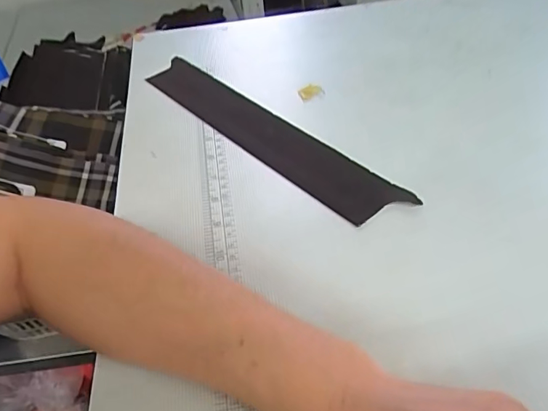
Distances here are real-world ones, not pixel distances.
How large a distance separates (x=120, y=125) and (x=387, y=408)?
0.475 metres

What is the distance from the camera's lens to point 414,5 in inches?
20.83

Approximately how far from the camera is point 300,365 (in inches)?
8.18

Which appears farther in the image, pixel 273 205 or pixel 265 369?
pixel 273 205

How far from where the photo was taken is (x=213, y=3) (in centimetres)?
232.5

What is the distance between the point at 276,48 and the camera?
1.617ft

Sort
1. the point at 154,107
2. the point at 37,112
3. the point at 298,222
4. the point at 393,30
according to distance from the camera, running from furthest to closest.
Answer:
the point at 37,112 > the point at 393,30 > the point at 154,107 > the point at 298,222

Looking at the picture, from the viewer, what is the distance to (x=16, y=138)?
19.81 inches

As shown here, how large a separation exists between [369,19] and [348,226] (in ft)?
0.979

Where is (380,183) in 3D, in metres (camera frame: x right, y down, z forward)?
(0.079, -0.017, 0.336)

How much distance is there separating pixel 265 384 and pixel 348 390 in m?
0.037

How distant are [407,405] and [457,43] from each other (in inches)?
16.49

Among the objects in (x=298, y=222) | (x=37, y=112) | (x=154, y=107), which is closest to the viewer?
(x=298, y=222)

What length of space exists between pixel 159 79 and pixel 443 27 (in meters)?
0.312

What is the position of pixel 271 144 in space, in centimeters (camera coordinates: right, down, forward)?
(-0.2, -5.4, 40.3)

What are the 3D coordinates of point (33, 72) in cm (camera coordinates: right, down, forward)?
(-37.0, -20.5, 69.8)

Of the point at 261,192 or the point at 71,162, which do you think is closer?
the point at 261,192

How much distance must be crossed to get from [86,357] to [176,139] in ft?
1.039

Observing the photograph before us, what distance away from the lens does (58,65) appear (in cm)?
69.5

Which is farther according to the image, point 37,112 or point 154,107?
point 37,112

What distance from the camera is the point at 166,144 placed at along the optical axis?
0.387 m

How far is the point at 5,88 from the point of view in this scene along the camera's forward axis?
718mm

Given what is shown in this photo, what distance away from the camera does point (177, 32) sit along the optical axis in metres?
0.548
